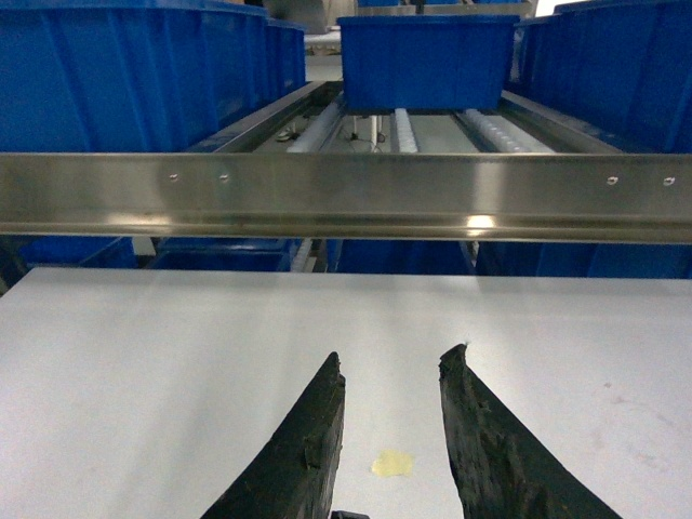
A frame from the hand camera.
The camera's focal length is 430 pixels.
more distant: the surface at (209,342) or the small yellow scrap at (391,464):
The surface at (209,342).
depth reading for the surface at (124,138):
47.4 cm.
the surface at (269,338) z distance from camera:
48.7 cm.
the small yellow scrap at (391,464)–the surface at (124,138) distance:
42.6 cm.
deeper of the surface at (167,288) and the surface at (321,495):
The surface at (167,288).
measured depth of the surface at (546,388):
42.8 cm.
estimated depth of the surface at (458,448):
8.7 cm.
